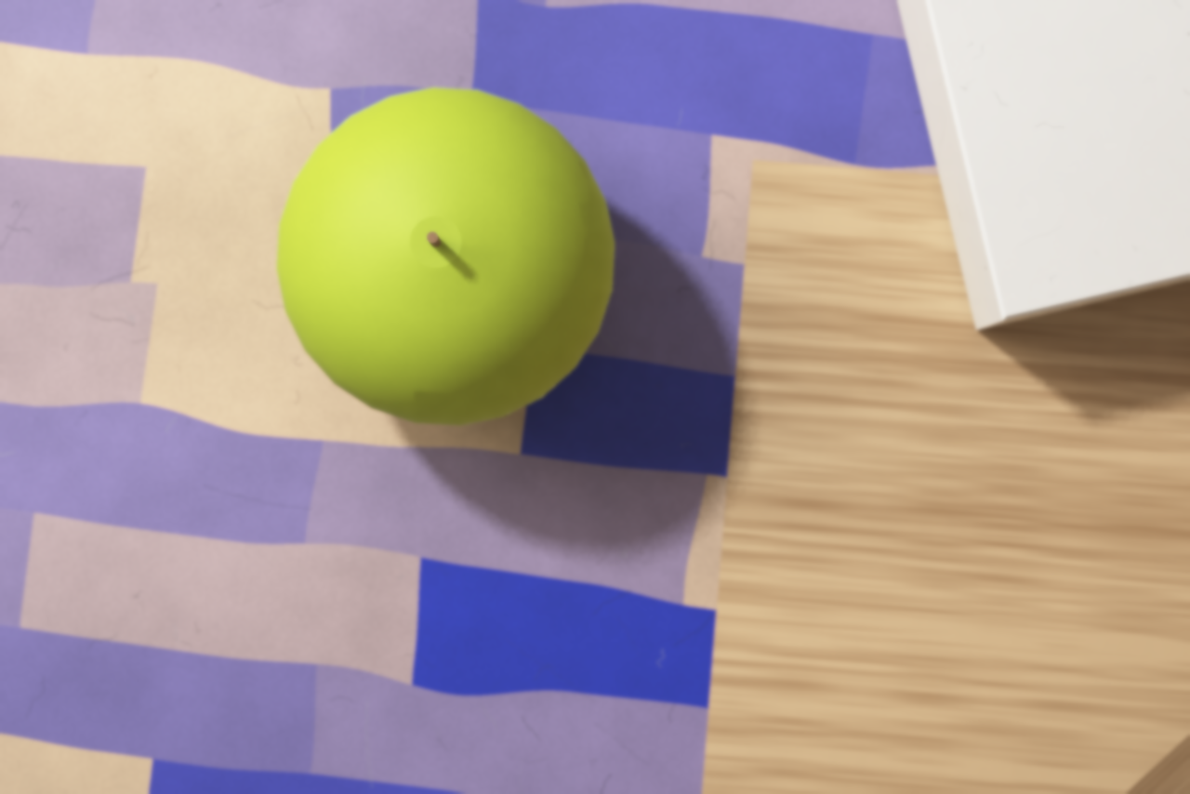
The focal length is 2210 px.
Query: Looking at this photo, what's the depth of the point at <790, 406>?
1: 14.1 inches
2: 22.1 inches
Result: 2
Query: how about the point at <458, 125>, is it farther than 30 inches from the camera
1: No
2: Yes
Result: 1
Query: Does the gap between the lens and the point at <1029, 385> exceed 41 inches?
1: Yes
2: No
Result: 2
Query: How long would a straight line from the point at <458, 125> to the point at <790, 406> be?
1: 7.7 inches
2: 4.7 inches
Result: 2
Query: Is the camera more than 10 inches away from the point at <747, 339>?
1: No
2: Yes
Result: 2
